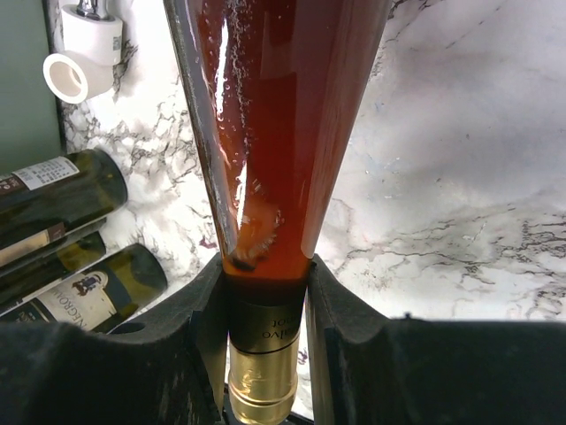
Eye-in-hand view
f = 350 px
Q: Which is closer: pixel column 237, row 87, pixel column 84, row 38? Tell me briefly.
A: Pixel column 237, row 87, it seems.
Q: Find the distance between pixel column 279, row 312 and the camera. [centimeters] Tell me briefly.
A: Around 12.0 centimetres.
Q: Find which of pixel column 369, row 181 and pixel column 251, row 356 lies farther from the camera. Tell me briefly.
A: Farther: pixel column 369, row 181
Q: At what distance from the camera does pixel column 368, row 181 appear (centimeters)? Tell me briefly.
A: Around 18.8 centimetres.
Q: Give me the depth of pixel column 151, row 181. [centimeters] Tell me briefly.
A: Roughly 33.6 centimetres.
